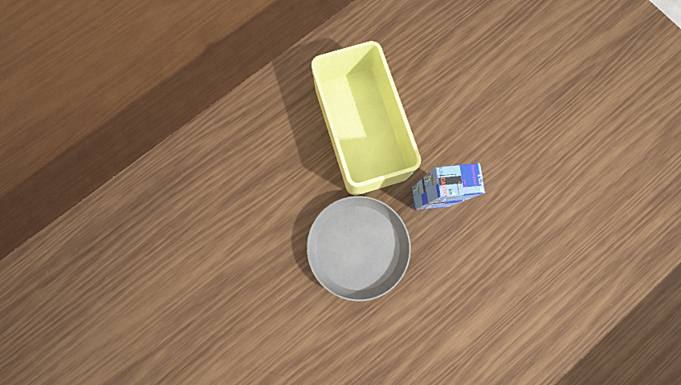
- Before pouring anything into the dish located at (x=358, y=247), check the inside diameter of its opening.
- 5.1 inches
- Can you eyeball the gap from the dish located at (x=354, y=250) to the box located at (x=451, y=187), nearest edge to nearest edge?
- 1.1 inches
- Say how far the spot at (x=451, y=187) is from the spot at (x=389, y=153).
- 5.6 inches
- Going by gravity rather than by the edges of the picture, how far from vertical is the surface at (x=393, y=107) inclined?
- 0 deg
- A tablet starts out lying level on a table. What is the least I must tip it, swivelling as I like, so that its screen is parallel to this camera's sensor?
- 10 deg
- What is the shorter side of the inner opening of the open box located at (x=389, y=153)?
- 3.3 inches
